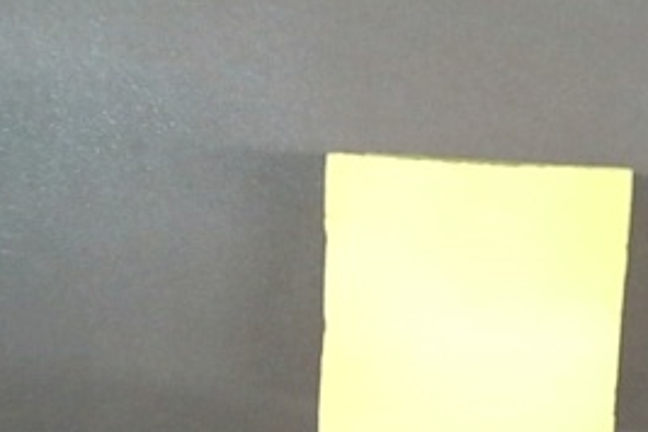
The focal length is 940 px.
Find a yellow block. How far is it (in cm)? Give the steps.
Pixel: (476, 319)
Edges: (324, 308), (622, 329)
Size in pixels = √((622 − 324)² + (329 − 308)²) = 299 px
Real size ≈ 5.9 cm
Distance from the camera = focal length × real size ÷ size in pixels = 940 × 5.9 ÷ 299 = 18.5 cm
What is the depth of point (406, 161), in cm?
18.3
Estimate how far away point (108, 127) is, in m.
0.25
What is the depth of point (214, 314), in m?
0.25
